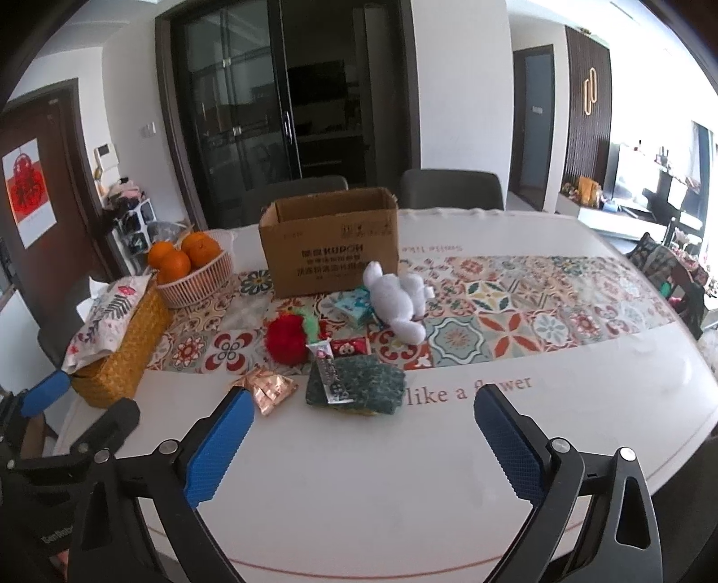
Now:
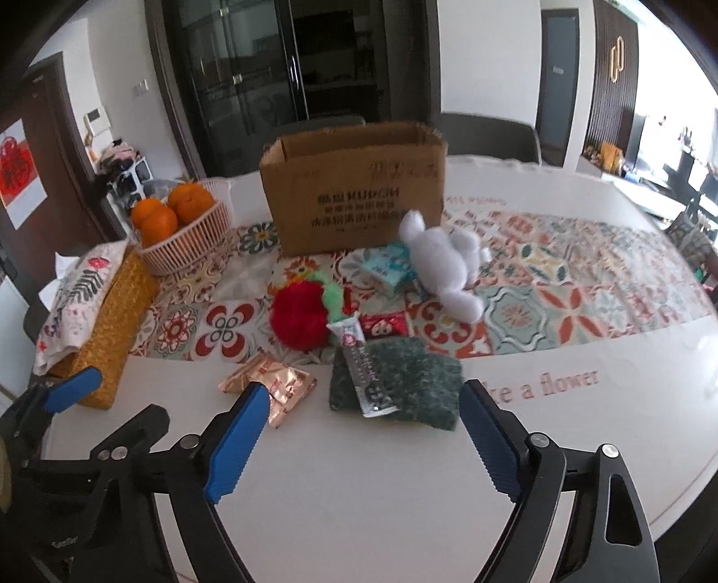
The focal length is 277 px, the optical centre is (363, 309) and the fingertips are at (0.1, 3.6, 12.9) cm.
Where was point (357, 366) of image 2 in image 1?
[325, 371]
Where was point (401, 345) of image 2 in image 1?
[360, 360]
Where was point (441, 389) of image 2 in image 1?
[386, 387]
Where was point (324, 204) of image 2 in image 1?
[307, 257]
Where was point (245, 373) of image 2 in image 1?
[245, 378]
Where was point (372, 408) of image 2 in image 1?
[334, 398]
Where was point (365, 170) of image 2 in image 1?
[336, 231]
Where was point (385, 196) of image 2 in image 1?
[352, 250]
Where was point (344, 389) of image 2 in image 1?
[316, 388]
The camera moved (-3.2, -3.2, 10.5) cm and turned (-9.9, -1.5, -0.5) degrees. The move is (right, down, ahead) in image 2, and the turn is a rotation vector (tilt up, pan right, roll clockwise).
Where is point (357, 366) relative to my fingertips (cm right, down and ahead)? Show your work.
Match in image 1: (325, 371)
Lens distortion: small
Corrected for the turn = (325, 371) rotated by (9.9, 1.5, 0.5) degrees = (333, 322)
Disparity in y = 322 − 366 = -44 px
Pixels from centre = 322 − 309 = 13 px
Depth = (focal length × move down − pixels from centre × move ahead) ÷ disparity = (277 × (-3.2) − 13 × 10.5) ÷ (-44) = (-886.4 − 136.5) ÷ (-44) = -1022.9 ÷ (-44) = 23.2 cm
Right of the camera = (x − centre x) × depth ÷ focal length = (357 − 363) × 23.2 ÷ 277 = -0.5 cm
Down from the camera = (y − centre y) × depth ÷ focal length = (366 − 309) × 23.2 ÷ 277 = 4.8 cm
From the fingertips = (right, down, depth) − fingertips = (-0.5, 4.8, 23.2) − (0.1, 3.6, 12.9) = (-0.6, 1.2, 10.3) cm
Is that point where the fingertips would close? no
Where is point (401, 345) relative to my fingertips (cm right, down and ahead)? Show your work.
Match in image 1: (360, 360)
Lens distortion: small
Corrected for the turn = (360, 360) rotated by (9.9, 1.5, 0.5) degrees = (367, 312)
Disparity in x = 367 − 401 = -34 px
Pixels from centre = 367 − 363 = 4 px
Depth = (focal length × move right − pixels from centre × move ahead) ÷ disparity = (277 × (-3.2) − 4 × 10.5) ÷ (-34) = (-886.4 − 42) ÷ (-34) = -928.4 ÷ (-34) = 27.3 cm
Right of the camera ≈ 3.8 cm
Down from the camera ≈ 3.7 cm
From the fingertips = (right, down, depth) − fingertips = (3.8, 3.7, 27.3) − (0.1, 3.6, 12.9) = (3.7, 0.1, 14.4) cm
Is that point where the fingertips would close? no
